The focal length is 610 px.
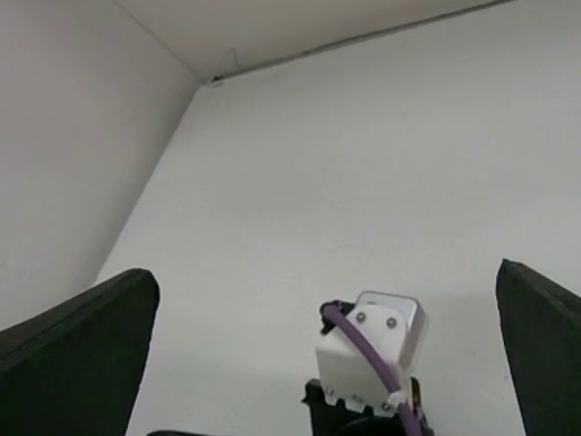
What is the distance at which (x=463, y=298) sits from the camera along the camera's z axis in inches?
20.70

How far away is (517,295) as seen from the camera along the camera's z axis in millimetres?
128

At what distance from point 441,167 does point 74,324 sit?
1.822 ft

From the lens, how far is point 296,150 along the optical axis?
0.797m

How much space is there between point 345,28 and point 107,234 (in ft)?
1.591

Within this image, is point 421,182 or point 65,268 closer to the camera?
point 421,182

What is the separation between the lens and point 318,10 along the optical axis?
0.859 meters

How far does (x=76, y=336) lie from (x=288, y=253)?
59.0 cm

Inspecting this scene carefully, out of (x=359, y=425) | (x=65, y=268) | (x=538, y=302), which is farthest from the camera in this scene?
(x=65, y=268)

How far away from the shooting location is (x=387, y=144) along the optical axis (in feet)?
2.286

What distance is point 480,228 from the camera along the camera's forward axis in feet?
1.812

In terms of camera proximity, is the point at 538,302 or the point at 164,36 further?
the point at 164,36

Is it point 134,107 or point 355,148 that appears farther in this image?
point 134,107

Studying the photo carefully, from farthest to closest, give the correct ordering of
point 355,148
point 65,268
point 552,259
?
1. point 65,268
2. point 355,148
3. point 552,259

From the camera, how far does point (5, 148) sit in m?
0.878

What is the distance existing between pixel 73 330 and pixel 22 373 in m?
0.016

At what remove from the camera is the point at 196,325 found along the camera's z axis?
727 millimetres

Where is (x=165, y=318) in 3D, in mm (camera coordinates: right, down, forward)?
(-152, 123, 772)

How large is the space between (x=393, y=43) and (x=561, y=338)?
2.447ft

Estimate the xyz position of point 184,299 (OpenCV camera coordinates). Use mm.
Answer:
(-129, 100, 770)

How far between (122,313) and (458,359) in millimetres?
416

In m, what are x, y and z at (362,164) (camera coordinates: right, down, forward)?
(0.085, -0.063, 0.701)

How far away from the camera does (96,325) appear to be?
11.8cm
